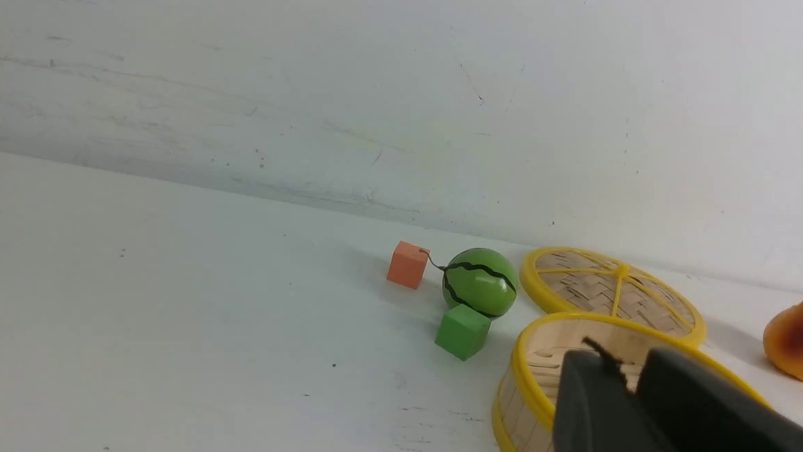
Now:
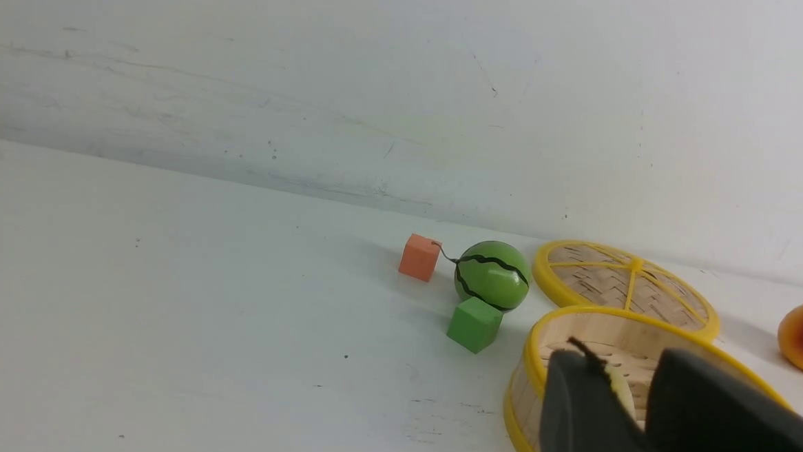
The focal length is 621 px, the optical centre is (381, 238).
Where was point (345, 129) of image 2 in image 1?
[332, 137]
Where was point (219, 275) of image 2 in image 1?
[205, 284]
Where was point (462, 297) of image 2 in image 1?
[450, 304]
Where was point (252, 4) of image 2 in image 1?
[238, 13]
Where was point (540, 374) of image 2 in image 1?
[529, 381]
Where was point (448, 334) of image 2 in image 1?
[436, 341]
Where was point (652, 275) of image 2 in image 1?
[639, 281]
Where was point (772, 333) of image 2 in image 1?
[757, 337]
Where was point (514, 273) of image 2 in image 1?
[502, 280]
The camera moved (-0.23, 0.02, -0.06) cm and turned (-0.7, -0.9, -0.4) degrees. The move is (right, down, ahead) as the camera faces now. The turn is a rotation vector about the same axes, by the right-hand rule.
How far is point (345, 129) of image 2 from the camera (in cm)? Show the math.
In image 1: (332, 137)
Lens distortion: small
Corrected for the turn = (332, 137) rotated by (0.7, 0.9, 0.4) degrees = (342, 129)
Parallax in x = 342 − 345 = -3 px, too small to triangulate
Depth ≈ 78.6 cm
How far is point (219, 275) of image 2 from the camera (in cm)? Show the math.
In image 1: (205, 284)
Lens distortion: small
Corrected for the turn = (205, 284) rotated by (0.7, 0.9, 0.4) degrees = (215, 275)
Parallax in x = 215 − 219 = -4 px, too small to triangulate
Depth ≈ 59.6 cm
